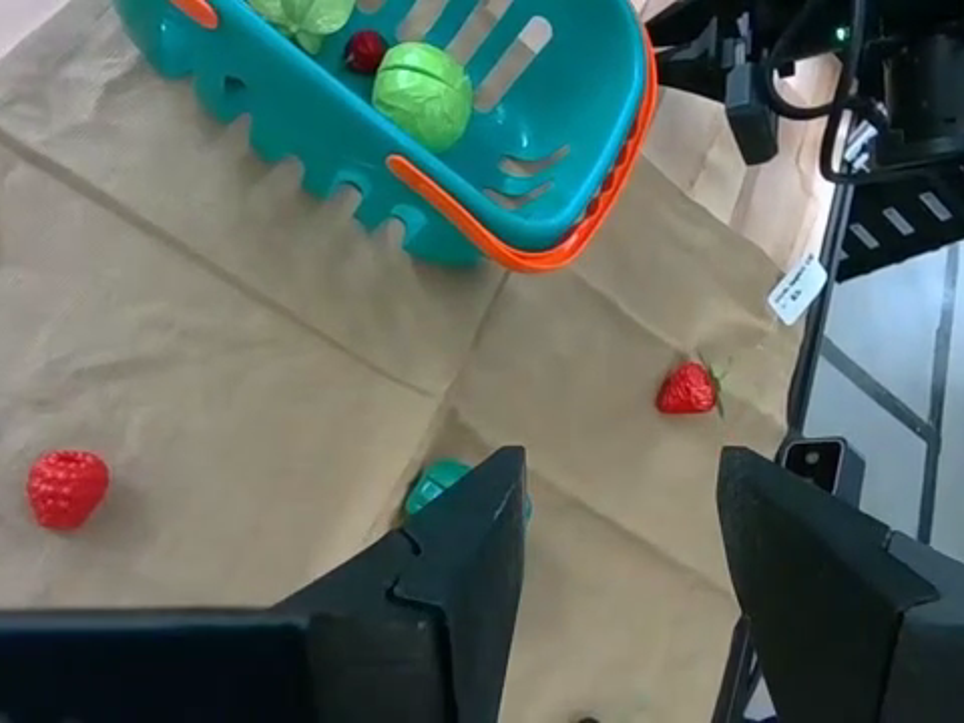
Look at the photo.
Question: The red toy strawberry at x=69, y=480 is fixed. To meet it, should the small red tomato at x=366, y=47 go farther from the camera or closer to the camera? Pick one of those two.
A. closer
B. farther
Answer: A

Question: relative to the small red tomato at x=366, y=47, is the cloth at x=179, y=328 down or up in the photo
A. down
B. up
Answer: A

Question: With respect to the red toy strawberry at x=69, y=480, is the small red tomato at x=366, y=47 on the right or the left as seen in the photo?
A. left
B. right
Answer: B

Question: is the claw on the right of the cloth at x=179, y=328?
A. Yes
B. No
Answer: A

